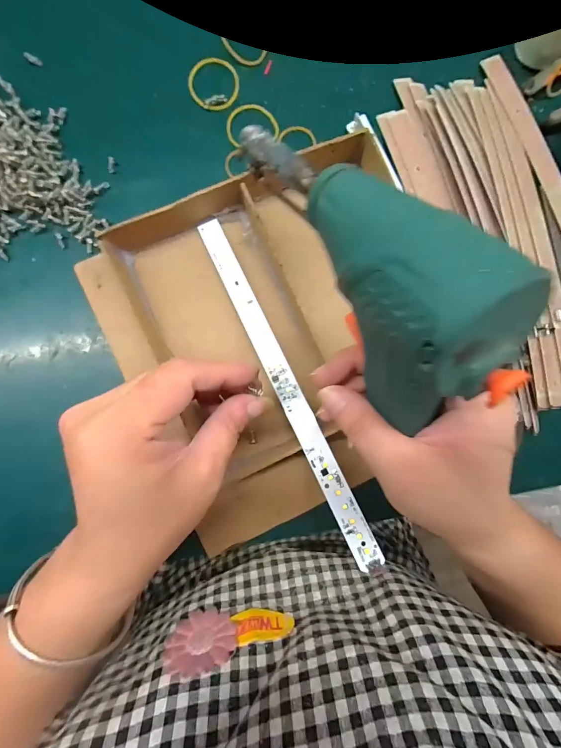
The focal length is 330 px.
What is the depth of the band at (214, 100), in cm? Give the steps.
Opposite edges: (213, 57), (213, 112)
Real size ≈ 4.6 cm
Size in pixels = 112 - 57 = 55 px
Depth = focal length · real size / size in pixels = 330 · 4.6 / 55 = 27.6 cm
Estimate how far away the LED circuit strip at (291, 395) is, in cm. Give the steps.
Opposite edges: (204, 223), (374, 567)
Real size ≈ 28.5 cm
Size in pixels = √((374 - 204)² + (567 - 223)²) = 384 px
Depth = focal length · real size / size in pixels = 330 · 28.5 / 384 = 24.5 cm
